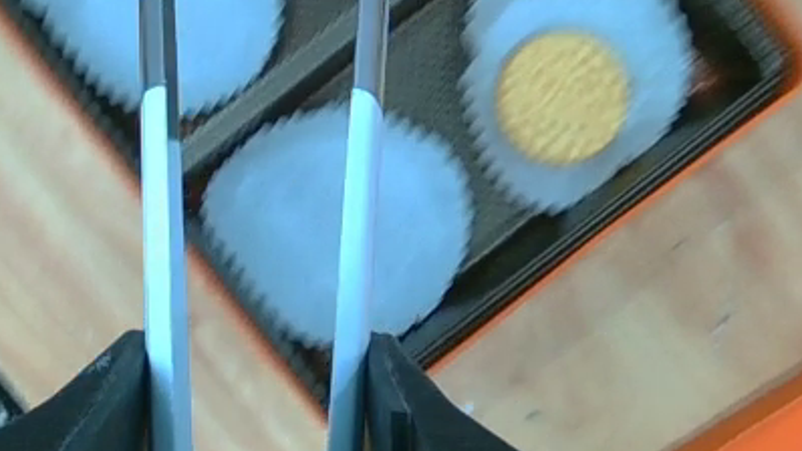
Is the golden cookie near (563, 97)'s width under 0.88 inches? Answer yes or no. Answer: No.
camera to the golden cookie near (563, 97) distance pls
(in inches) Roughly is fine. Answer: Roughly 12 inches.
